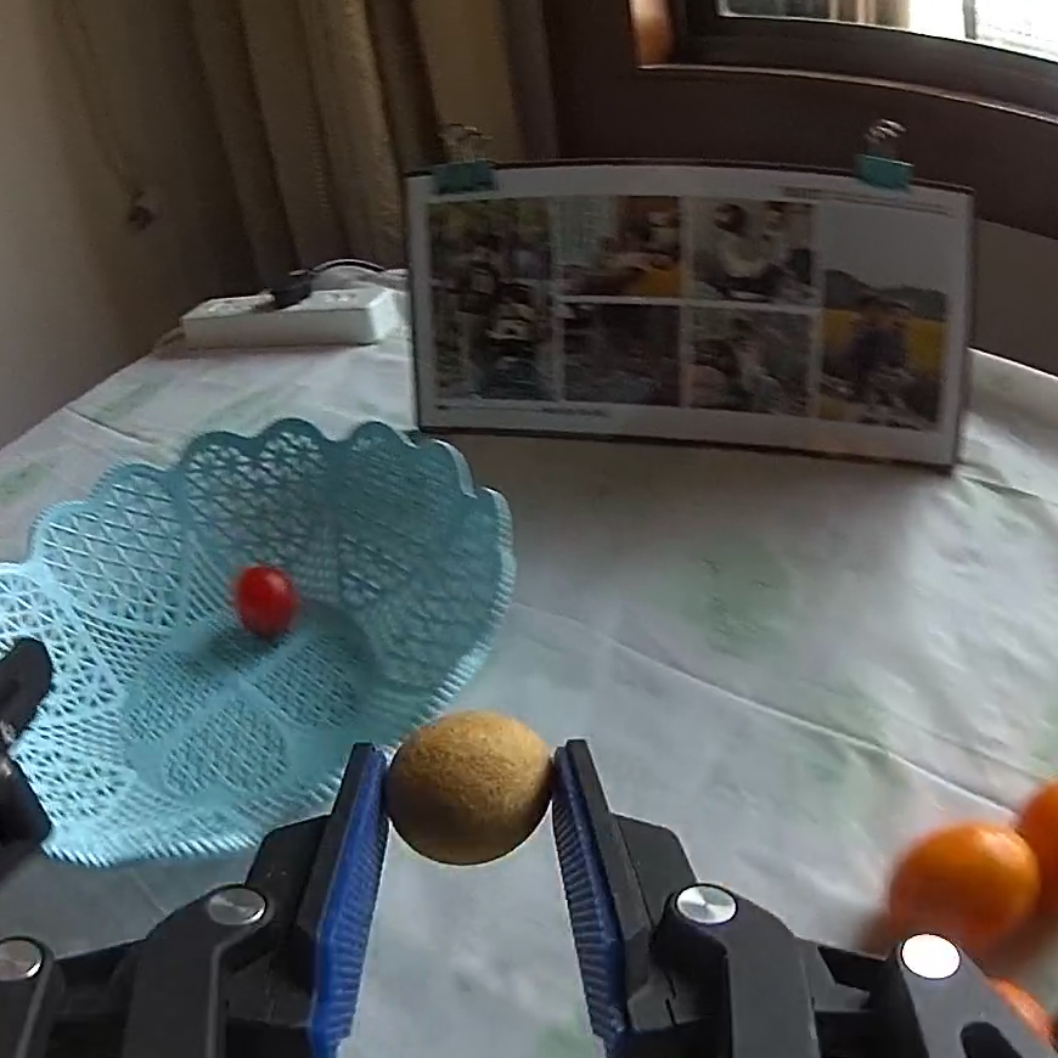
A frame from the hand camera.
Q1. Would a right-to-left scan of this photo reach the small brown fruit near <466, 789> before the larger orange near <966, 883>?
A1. no

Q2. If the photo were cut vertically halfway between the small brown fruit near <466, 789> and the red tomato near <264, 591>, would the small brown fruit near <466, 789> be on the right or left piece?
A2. right

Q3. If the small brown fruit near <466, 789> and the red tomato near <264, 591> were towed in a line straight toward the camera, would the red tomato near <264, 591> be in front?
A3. no

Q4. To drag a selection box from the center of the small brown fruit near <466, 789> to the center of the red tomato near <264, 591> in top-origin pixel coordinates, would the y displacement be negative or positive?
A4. negative

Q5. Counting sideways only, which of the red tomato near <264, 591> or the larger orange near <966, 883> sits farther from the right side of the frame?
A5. the red tomato

